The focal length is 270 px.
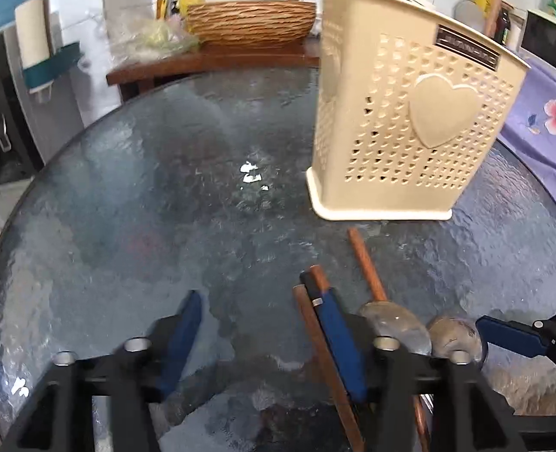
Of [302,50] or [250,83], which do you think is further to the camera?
[302,50]

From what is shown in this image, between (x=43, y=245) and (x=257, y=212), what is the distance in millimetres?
193

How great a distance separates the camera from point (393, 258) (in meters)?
0.18

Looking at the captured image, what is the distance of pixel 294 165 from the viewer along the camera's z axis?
0.790 feet

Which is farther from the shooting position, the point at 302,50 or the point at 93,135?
the point at 302,50

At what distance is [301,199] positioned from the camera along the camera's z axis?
211 mm

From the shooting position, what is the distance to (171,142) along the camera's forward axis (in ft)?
0.86

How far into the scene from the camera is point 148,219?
0.19m

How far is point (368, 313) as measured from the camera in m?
0.14

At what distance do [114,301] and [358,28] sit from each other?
0.21 meters

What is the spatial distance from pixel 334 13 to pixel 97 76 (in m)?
0.78

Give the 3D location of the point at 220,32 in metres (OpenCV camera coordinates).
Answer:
(-0.140, -0.495, 0.528)

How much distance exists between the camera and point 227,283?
0.521 feet

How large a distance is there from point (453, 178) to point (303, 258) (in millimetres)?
134

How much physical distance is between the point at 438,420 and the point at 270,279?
126mm

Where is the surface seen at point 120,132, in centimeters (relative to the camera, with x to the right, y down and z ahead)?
(-19.9, -12.0, 27.9)

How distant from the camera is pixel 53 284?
0.461 feet

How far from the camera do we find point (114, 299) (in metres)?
0.14

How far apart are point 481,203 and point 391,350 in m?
0.26

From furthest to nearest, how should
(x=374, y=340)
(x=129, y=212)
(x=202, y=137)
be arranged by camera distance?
(x=202, y=137) → (x=129, y=212) → (x=374, y=340)

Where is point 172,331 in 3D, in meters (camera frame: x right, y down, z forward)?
(-0.037, 0.037, 0.082)

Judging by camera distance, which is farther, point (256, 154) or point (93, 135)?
point (93, 135)

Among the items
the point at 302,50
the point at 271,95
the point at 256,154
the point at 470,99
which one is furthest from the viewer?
the point at 302,50
